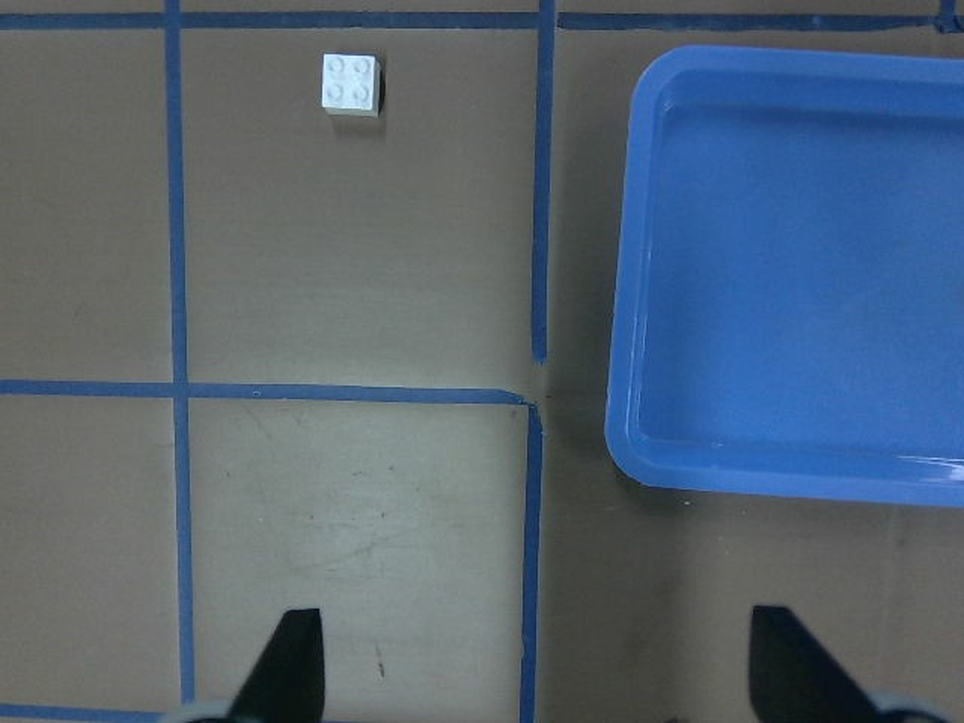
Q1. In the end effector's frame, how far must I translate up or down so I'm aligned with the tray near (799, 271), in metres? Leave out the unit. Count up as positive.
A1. 0.084

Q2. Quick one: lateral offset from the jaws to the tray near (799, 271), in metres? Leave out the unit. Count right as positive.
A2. 0.187

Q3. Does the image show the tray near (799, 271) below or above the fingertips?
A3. above

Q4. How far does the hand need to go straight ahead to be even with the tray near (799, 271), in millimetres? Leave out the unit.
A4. 302

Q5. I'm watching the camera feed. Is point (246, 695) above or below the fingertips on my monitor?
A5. below

